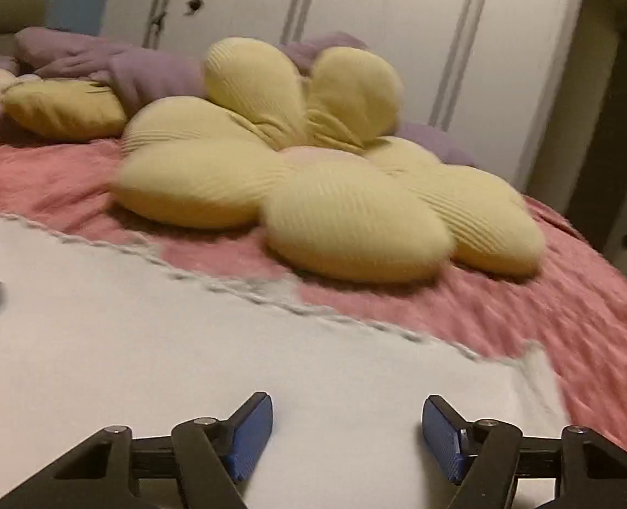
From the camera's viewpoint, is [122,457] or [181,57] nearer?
[122,457]

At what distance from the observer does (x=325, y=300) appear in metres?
0.265

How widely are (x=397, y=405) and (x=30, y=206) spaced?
38.5cm

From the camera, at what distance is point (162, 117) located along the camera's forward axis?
0.476 metres

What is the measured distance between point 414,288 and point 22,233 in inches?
11.81

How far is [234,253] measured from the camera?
1.019ft

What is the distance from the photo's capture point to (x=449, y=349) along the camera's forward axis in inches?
8.12

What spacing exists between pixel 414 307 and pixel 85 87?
2.295ft

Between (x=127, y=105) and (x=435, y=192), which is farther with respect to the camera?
(x=127, y=105)

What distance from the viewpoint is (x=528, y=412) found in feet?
0.521

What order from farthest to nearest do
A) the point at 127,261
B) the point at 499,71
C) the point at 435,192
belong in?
the point at 499,71, the point at 435,192, the point at 127,261

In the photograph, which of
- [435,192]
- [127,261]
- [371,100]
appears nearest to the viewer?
[127,261]

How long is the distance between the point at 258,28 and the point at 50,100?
1.562 metres

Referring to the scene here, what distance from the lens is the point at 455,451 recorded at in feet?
0.292

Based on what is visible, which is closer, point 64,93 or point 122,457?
point 122,457

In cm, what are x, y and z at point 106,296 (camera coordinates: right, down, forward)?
(-10.1, 1.8, 18.1)

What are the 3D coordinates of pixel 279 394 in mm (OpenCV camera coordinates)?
(-13, 52, 145)

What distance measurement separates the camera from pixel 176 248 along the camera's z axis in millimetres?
303

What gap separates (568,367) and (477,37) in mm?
1923

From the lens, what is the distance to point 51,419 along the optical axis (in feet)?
0.354

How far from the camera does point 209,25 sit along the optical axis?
1874 millimetres

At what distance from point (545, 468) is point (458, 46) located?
203.2cm

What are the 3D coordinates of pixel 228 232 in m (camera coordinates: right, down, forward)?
(-0.073, -0.020, 0.347)
